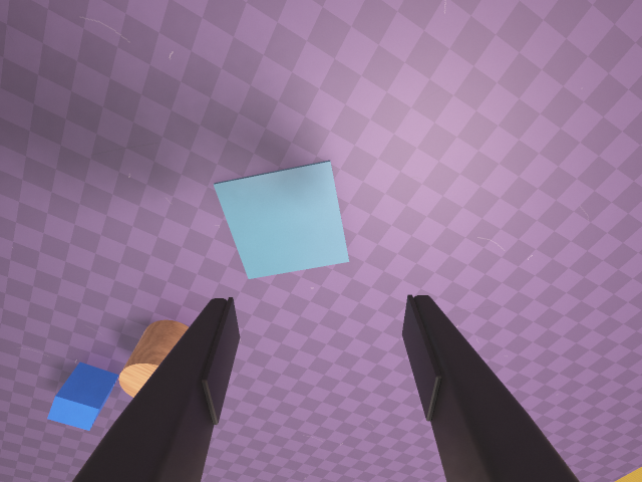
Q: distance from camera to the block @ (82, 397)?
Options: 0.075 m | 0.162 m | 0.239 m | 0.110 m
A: 0.239 m
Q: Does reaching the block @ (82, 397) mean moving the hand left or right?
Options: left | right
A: left
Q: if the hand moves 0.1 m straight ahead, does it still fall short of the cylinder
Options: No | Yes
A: No
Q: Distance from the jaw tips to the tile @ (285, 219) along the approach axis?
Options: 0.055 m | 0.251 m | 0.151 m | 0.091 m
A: 0.091 m
